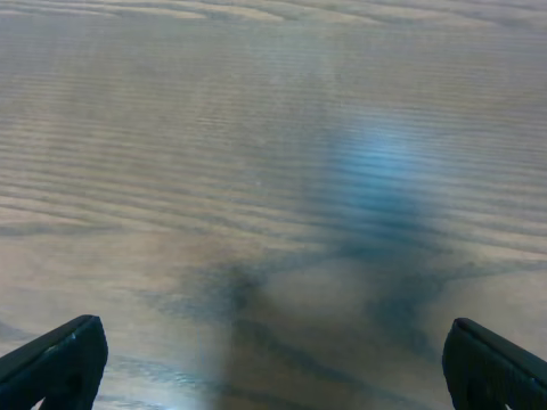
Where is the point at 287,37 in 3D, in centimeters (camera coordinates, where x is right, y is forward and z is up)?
(1.0, 27.3, 12.4)

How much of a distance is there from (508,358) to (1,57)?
354 mm

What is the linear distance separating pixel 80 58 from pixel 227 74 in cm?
11.4

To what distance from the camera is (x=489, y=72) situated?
251mm

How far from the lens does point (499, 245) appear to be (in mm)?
197

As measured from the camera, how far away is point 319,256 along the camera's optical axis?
0.20m

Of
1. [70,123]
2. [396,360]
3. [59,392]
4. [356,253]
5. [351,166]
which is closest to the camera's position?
[59,392]

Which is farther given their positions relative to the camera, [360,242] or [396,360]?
[360,242]

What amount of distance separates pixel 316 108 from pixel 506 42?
148mm

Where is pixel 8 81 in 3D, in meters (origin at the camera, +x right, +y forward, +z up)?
(-0.193, 0.265, 0.090)

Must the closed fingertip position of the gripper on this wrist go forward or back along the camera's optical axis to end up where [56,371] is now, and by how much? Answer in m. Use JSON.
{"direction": "back", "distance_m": 0.019}

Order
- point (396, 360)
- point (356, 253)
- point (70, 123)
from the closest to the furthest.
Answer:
point (396, 360), point (356, 253), point (70, 123)

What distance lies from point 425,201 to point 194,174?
0.14 metres

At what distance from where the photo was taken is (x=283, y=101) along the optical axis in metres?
0.25

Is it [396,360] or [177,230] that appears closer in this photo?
[396,360]

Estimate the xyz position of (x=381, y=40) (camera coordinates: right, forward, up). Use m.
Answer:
(0.078, 0.267, 0.119)

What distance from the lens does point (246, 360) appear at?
178 millimetres

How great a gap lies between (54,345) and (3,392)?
1.4cm

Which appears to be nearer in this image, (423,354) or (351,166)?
(423,354)

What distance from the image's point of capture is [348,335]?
0.18m

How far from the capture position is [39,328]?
18.9 cm

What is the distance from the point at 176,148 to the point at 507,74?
226mm

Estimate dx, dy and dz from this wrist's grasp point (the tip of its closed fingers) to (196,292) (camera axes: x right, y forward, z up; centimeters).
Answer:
(-3.9, 9.8, -1.2)

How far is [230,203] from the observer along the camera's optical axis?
0.706 ft

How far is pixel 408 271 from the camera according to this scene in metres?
0.19

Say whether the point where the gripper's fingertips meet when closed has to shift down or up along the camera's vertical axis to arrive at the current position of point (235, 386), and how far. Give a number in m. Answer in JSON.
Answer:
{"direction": "down", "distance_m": 0.052}

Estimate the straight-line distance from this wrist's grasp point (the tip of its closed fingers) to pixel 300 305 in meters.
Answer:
0.10
